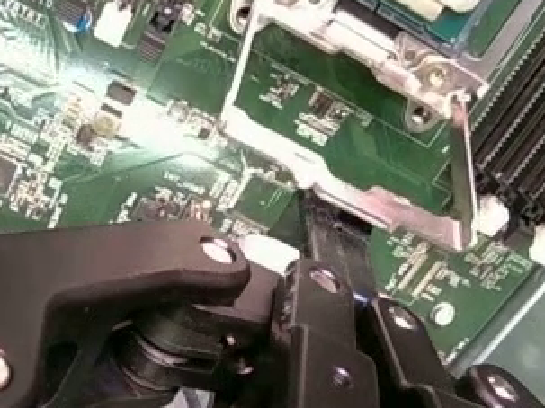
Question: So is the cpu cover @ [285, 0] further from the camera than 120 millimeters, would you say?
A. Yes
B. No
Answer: A

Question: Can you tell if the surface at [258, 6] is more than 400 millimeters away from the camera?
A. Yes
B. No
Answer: B

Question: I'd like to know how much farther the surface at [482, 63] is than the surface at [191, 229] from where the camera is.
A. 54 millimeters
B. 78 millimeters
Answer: B

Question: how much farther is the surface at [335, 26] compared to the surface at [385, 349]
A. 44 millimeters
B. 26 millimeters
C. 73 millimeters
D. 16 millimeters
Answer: C

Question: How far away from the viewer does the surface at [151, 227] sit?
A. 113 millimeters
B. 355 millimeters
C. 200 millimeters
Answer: A

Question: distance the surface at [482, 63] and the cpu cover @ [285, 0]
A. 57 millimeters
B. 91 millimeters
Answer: A

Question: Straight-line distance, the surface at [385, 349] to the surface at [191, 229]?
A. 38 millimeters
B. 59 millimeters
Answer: A

